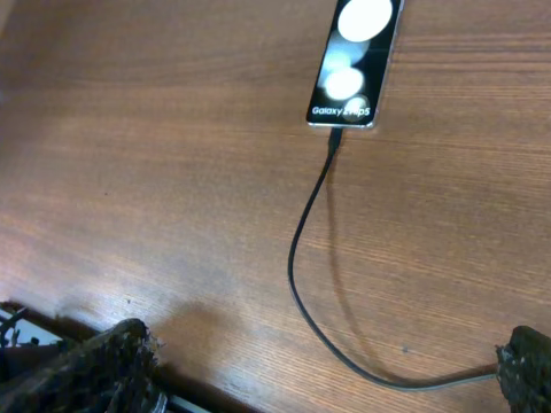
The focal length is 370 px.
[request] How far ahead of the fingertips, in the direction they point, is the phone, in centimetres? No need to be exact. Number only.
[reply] 31
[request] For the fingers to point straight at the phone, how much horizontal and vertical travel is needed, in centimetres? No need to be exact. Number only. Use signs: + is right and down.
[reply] [+2, -3]
